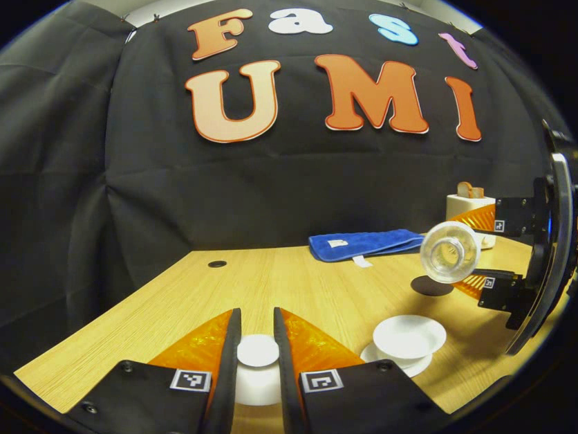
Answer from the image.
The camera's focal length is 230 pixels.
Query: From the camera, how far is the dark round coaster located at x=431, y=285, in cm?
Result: approximately 38.3 cm
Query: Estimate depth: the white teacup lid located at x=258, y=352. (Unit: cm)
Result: approximately 9.4 cm
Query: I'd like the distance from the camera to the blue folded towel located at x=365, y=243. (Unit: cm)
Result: approximately 65.0 cm
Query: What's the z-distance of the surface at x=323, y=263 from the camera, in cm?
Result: approximately 61.2 cm
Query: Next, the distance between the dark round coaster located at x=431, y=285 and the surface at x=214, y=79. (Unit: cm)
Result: approximately 90.3 cm
